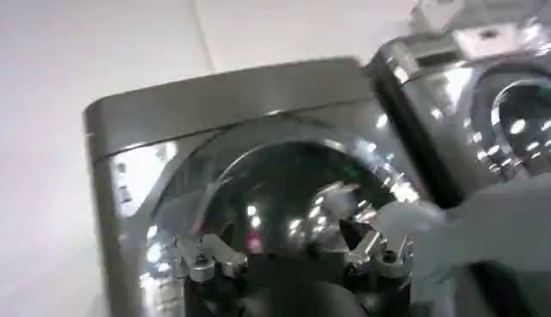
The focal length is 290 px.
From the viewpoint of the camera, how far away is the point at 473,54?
2.730 ft

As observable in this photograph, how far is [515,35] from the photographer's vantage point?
910 millimetres

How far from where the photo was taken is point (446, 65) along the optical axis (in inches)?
31.16

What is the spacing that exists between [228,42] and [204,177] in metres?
1.392

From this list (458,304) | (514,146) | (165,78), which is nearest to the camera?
(458,304)

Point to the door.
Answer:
(284, 198)

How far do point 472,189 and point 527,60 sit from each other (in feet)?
1.735

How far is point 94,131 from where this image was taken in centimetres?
53.0

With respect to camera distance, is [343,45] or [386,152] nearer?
[386,152]

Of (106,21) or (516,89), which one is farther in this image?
(106,21)

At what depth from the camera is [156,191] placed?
1.640 ft

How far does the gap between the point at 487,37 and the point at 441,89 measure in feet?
1.042

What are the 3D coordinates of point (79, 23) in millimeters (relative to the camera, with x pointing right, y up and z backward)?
(-1052, 741, -1508)

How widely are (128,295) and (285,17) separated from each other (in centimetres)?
187.6

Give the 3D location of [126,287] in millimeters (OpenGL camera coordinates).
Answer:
(-235, -196, -441)

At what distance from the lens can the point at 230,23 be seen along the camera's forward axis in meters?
1.757

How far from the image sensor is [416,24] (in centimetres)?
214.2

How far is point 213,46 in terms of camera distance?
1.652 metres
